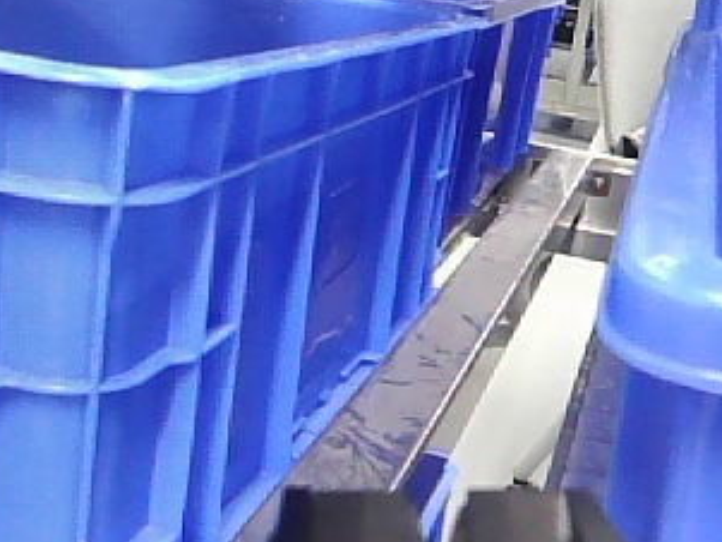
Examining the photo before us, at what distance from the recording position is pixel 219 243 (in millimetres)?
321

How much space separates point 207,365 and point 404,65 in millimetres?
177

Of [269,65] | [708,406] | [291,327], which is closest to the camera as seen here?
[708,406]

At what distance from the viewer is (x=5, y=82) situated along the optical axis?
0.262 meters

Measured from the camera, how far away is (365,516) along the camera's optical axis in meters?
0.106

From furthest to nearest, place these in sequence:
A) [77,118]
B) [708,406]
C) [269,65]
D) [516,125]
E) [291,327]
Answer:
1. [516,125]
2. [291,327]
3. [269,65]
4. [77,118]
5. [708,406]

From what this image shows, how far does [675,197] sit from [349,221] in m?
0.235

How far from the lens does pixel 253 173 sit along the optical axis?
0.326 m

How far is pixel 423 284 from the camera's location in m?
0.595

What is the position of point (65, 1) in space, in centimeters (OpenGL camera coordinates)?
(-16.6, 15.3, -68.5)

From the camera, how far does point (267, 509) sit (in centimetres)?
39.9

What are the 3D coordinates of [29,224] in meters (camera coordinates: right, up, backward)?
(-0.074, 0.011, -0.274)

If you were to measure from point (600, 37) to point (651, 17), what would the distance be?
0.063m

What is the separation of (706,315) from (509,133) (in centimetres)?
74.6

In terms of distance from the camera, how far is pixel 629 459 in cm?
21.2

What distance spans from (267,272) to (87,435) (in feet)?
0.300

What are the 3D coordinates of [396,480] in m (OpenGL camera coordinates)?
(0.013, -0.074, -0.423)

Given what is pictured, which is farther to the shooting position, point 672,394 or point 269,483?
point 269,483

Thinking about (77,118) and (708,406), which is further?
(77,118)

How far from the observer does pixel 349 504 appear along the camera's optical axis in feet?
0.354

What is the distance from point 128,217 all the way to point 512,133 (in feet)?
2.175

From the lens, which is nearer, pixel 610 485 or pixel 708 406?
pixel 708 406

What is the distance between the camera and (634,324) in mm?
177
